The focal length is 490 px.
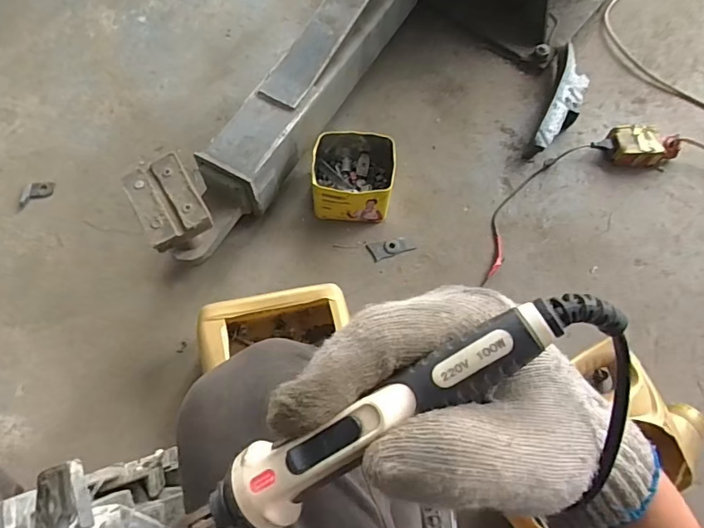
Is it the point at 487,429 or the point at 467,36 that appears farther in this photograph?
the point at 467,36

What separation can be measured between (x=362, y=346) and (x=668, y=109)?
111.1 cm

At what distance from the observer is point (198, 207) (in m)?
0.640

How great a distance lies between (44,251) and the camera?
31.22 inches

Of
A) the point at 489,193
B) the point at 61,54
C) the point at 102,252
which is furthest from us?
the point at 61,54

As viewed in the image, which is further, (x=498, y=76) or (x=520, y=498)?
(x=498, y=76)

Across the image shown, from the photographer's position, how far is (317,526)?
10.31 inches

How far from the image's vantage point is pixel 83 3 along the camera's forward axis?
1.028m

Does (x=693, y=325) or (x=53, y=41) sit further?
(x=53, y=41)

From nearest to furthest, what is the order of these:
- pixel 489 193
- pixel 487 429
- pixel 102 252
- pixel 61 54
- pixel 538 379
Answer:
pixel 487 429 → pixel 538 379 → pixel 102 252 → pixel 489 193 → pixel 61 54

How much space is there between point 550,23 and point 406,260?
65.4cm

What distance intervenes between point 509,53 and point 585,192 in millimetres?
355

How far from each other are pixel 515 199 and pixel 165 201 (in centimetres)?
59.6

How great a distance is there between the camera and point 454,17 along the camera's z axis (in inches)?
41.04

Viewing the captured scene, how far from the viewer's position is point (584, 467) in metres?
0.166

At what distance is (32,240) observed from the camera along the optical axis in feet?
2.628

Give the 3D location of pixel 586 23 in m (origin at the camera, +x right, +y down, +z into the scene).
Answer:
(0.519, -0.531, 1.077)

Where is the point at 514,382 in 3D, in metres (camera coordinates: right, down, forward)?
(0.056, 0.041, 0.167)

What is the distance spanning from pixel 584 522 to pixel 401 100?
0.867 meters

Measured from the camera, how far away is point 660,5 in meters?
1.126

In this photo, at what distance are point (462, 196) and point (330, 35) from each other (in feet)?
1.176

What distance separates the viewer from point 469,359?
0.153 metres

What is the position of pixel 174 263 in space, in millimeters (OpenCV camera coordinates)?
(-286, -1, 787)
